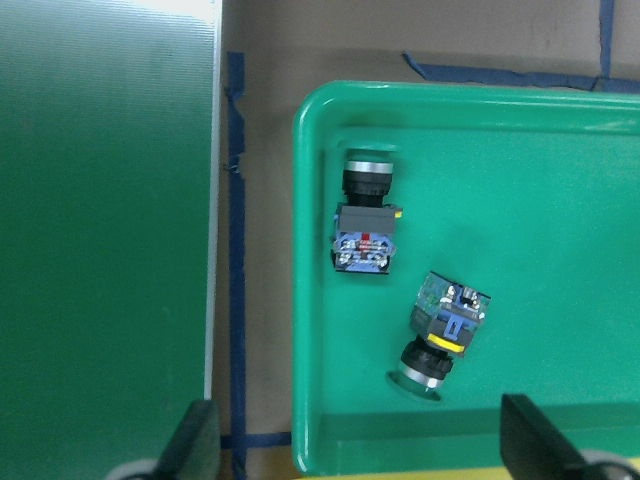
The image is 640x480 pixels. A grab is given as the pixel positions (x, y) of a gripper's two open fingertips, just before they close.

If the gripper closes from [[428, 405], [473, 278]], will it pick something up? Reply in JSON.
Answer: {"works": true}

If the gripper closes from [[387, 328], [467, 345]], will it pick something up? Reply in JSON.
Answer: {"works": true}

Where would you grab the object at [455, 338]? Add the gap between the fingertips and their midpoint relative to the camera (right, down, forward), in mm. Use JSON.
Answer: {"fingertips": [[386, 313], [487, 330]], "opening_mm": 69, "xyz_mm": [75, 53, 303]}

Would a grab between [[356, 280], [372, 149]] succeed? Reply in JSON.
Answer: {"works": true}

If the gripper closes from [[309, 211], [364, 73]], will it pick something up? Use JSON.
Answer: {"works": false, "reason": "slips"}

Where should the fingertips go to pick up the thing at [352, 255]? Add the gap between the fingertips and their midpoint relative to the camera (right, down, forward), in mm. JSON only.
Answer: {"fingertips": [[316, 211], [410, 220]], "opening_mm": 61, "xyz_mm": [26, -15, 292]}

